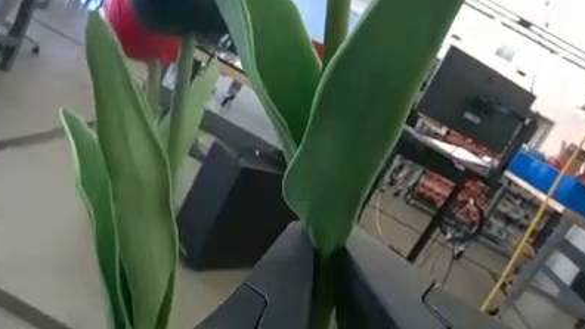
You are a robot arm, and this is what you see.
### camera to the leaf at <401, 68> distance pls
About 8.4 cm from the camera.

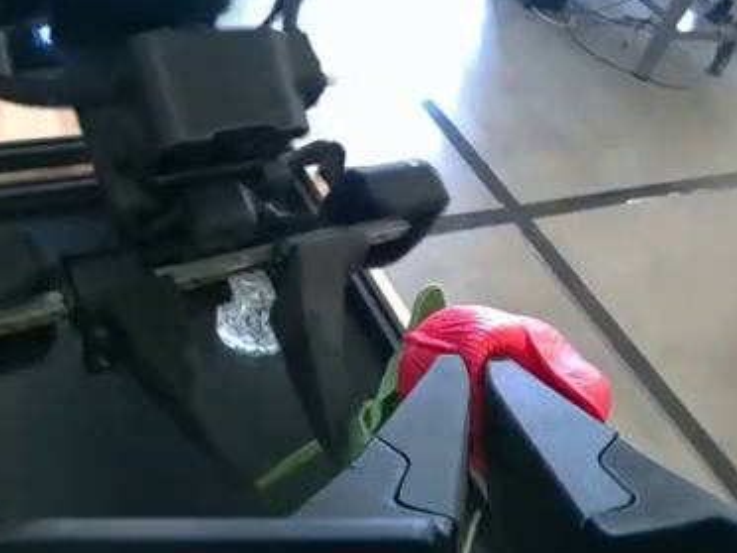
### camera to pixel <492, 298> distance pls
About 177.7 cm from the camera.

